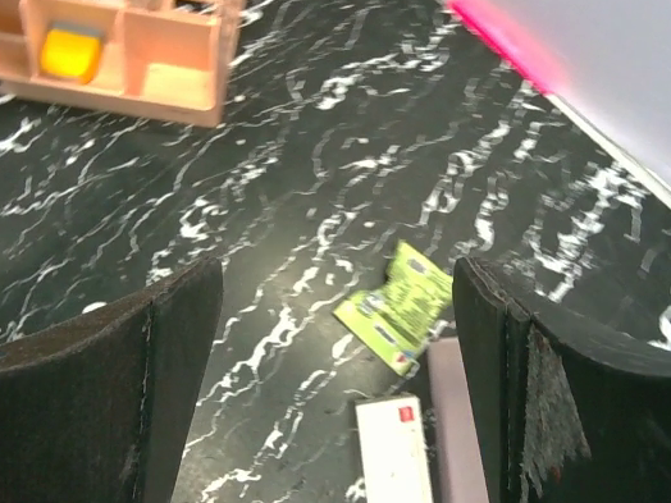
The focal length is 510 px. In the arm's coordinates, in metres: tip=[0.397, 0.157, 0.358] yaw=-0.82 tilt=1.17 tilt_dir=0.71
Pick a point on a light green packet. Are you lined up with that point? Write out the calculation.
Light green packet: at (392, 318)
Where the gripper would land if lowered vertically: (307, 328)
Error right in the picture ≈ 0.079 m
Error up in the picture ≈ 0.008 m
Picture right, in the arm's axes = (cos(yaw), sin(yaw)) = (cos(-0.82), sin(-0.82)) = (0.682, -0.731)
Picture up, in the arm's axes = (-sin(yaw), cos(yaw)) = (0.731, 0.682)
Move = error right × picture right + error up × picture up = 0.079 × (0.682, -0.731) + 0.008 × (0.731, 0.682) = (0.060, -0.052) m
Target = tip + move = (0.397, 0.157) + (0.060, -0.052) = (0.457, 0.105) m
Length of the move = √(0.060² + (-0.052)²) = 0.079 m
Lined up (within 0.02 m)? 0.079 ≥ 0.02, so no
